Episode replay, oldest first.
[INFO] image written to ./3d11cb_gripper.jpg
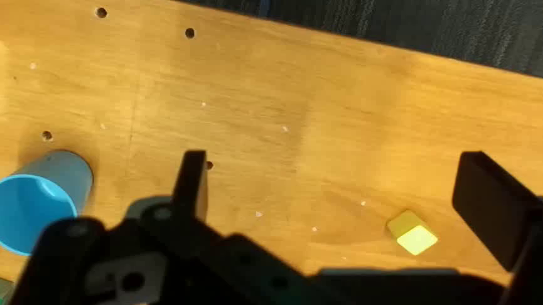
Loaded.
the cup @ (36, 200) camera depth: 442 mm
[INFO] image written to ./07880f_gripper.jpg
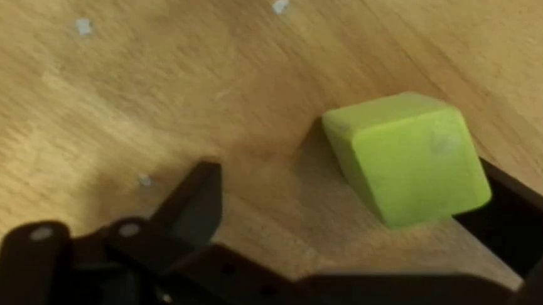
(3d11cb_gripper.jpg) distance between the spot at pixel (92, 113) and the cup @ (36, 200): 103 mm
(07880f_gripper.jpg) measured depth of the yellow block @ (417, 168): 122 mm
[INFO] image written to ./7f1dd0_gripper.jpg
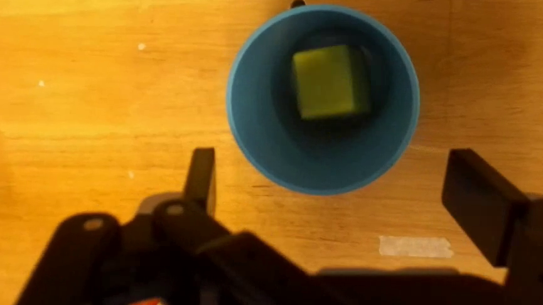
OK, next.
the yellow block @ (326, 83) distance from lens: 232 mm
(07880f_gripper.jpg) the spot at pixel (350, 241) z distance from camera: 163 mm
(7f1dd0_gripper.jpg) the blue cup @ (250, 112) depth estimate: 203 mm
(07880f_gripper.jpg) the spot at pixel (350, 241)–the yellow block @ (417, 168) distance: 51 mm
